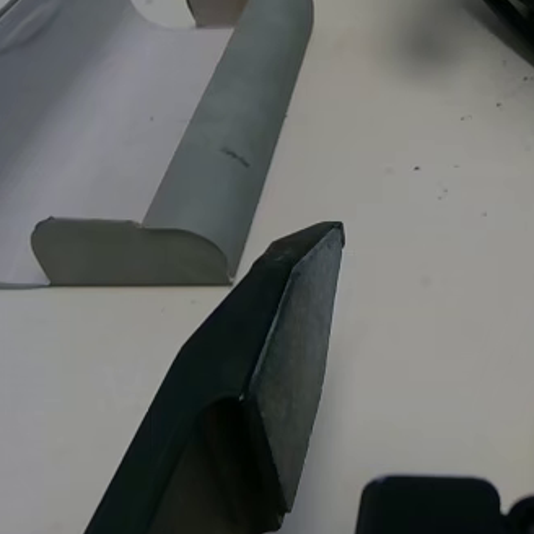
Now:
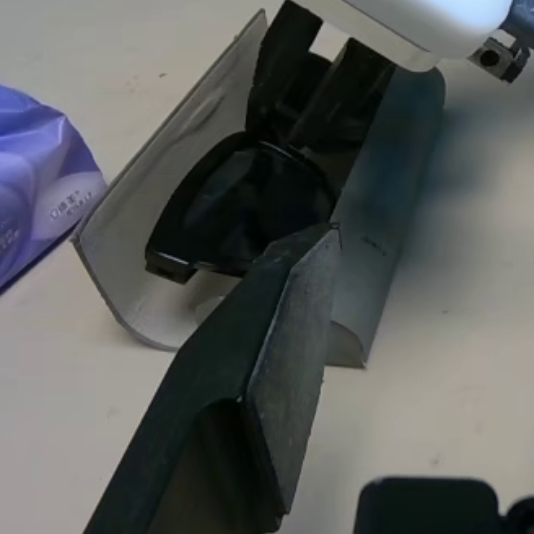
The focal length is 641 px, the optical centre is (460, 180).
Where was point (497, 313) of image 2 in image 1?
[373, 218]
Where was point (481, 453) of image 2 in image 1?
[360, 352]
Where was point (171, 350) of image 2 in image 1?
[10, 286]
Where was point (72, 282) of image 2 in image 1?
out of view
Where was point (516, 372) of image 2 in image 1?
[395, 272]
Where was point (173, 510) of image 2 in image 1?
on the gripper
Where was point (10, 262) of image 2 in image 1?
out of view
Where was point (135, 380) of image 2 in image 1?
out of view
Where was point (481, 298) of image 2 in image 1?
[356, 206]
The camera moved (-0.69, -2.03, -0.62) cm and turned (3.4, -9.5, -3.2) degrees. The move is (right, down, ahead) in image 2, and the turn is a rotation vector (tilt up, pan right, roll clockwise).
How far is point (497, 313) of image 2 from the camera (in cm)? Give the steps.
Match in image 1: (373, 218)
Lens distortion: small
Corrected for the turn = (373, 218) rotated by (-3.4, 9.5, 3.2) degrees = (477, 254)
Disparity in y = 254 - 313 = -59 px
Pixels from centre = 254 - 180 = 74 px
Depth = (focal length · move down - pixels from centre · move ahead) / disparity = (641 · (-2.03) - 74 · (-0.62)) / (-59) = (-1301.23 - (-45.88)) / (-59) = -1255.35 / (-59) = 21.3 cm
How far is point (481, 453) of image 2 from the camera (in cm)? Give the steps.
Match in image 1: (360, 352)
Lens distortion: small
Corrected for the turn = (360, 352) rotated by (-3.4, 9.5, 3.2) degrees = (456, 388)
Disparity in y = 388 - 453 = -65 px
Pixels from centre = 388 - 180 = 208 px
Depth = (focal length · move down - pixels from centre · move ahead) / disparity = (641 · (-2.03) - 208 · (-0.62)) / (-65) = (-1301.23 - (-128.96)) / (-65) = -1172.27 / (-65) = 18.0 cm
